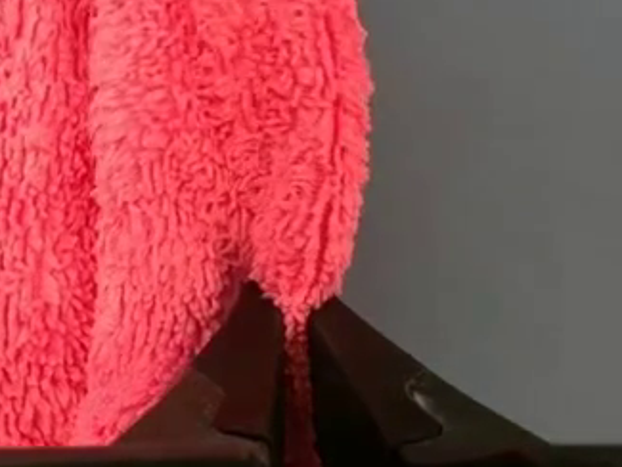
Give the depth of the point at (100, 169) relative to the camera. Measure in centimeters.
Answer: Maybe 10.1 cm.
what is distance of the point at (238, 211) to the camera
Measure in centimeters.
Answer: 9.8 cm.
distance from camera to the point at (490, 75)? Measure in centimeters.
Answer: Roughly 11.8 cm from the viewpoint.
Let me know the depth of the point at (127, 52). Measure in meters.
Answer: Somewhere near 0.100 m.
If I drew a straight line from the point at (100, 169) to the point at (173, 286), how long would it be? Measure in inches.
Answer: Approximately 0.9 in.
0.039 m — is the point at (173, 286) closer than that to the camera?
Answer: no
